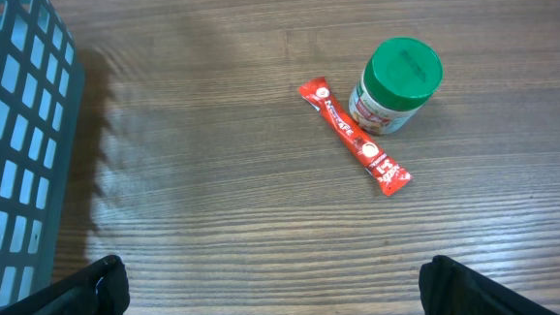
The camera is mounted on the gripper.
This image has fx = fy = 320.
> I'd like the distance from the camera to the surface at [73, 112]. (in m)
About 0.326 m.
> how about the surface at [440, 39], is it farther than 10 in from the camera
yes
